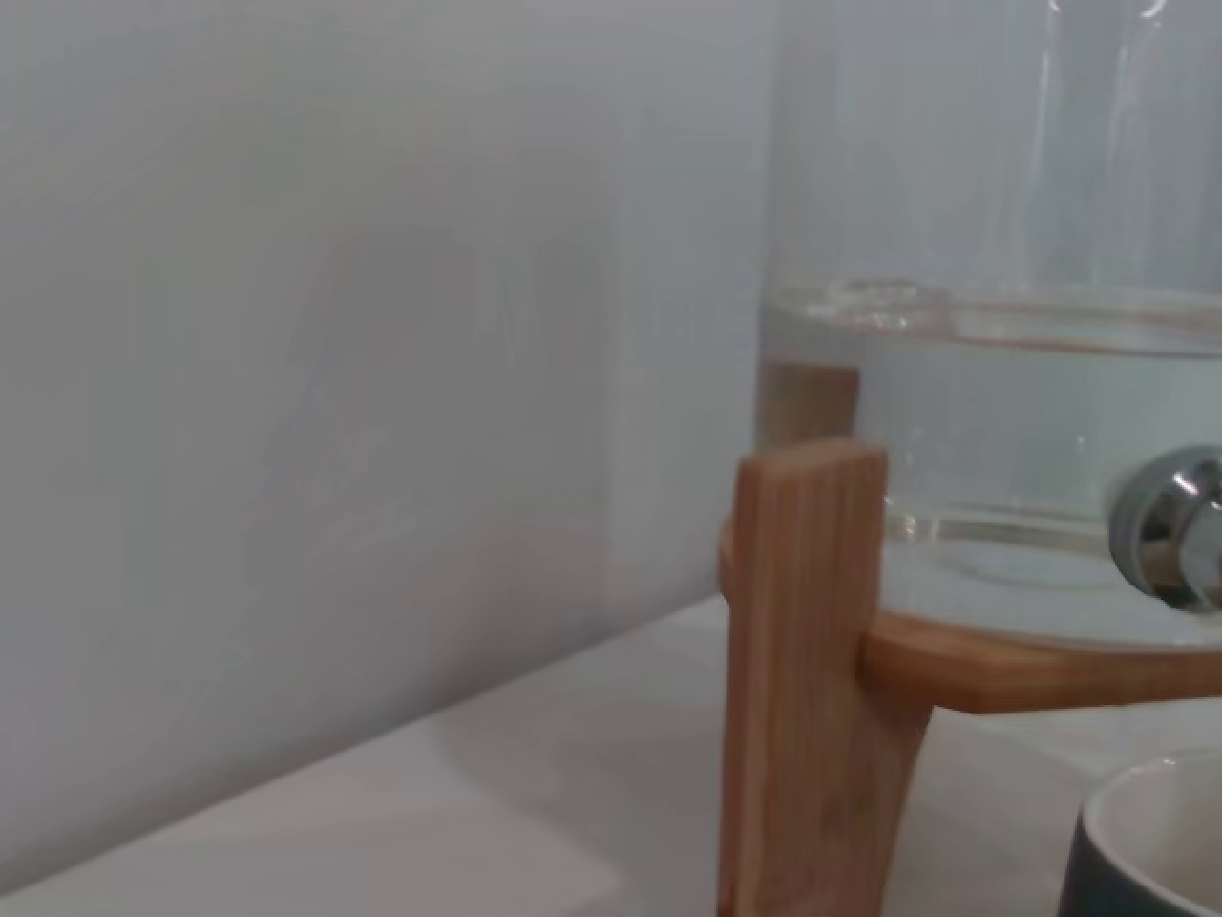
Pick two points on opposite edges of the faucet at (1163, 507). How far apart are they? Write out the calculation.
Real size ≈ 2.9 cm
Endpoints: (1163, 455), (1163, 600)
Size in the image = 600 - 455 = 145 px
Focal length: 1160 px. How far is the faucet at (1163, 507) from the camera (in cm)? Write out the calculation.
Depth = focal length × real size / size in the image = 1160 × 2.9 / 145 = 23.2 cm
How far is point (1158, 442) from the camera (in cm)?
23.4
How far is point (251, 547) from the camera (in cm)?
37.2
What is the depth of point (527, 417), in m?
0.453
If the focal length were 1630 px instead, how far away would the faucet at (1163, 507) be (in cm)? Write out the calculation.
Depth = focal length × real size / size in the image = 1630 × 2.9 / 145 = 32.6 cm
